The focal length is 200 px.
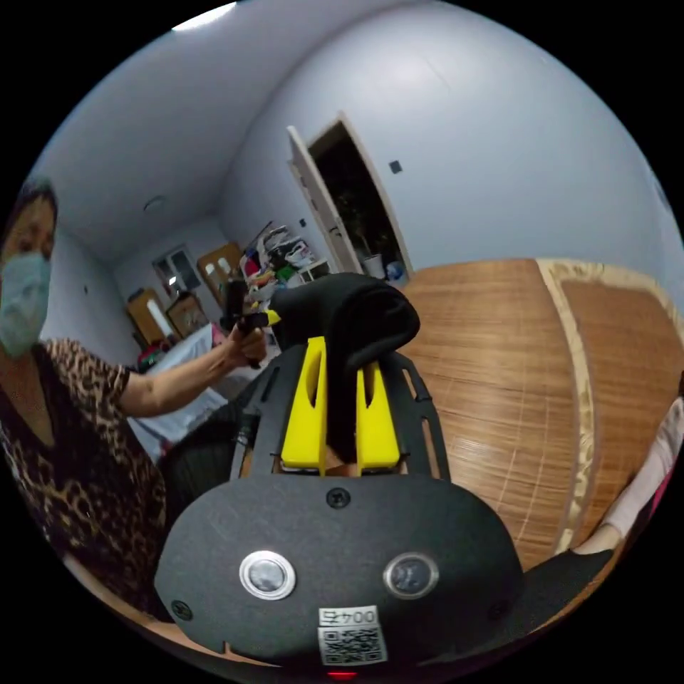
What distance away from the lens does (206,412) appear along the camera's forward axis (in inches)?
48.77

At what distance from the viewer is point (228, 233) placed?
4.161 m

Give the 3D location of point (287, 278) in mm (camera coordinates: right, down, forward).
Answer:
(-843, -1005, 2726)

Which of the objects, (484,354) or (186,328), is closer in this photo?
(484,354)

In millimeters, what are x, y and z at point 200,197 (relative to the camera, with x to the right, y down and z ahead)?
(-3252, -3389, 3009)

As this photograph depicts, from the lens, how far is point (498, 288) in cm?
73.9

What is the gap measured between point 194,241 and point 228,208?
4.482ft

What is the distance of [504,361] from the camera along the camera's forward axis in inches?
17.76

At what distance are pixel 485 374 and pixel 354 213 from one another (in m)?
3.229

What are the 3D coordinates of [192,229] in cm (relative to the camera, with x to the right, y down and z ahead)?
(-403.5, -312.8, 382.6)

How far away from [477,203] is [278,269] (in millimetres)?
2568

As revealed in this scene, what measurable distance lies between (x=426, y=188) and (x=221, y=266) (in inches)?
179.67

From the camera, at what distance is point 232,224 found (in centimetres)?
379.7

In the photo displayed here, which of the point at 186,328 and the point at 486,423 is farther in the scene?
the point at 186,328

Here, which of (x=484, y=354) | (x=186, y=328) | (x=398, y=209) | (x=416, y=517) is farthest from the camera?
(x=186, y=328)

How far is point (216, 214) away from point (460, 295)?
606.9cm

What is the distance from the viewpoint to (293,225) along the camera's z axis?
2.710 meters

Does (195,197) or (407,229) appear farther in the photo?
(195,197)

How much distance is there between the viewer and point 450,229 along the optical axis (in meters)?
1.463

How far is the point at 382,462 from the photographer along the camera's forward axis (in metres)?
0.060

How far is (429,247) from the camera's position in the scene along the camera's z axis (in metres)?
1.721

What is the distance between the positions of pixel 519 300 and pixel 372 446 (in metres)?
0.904

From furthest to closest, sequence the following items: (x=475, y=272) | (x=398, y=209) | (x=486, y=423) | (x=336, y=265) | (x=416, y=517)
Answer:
1. (x=336, y=265)
2. (x=398, y=209)
3. (x=475, y=272)
4. (x=486, y=423)
5. (x=416, y=517)
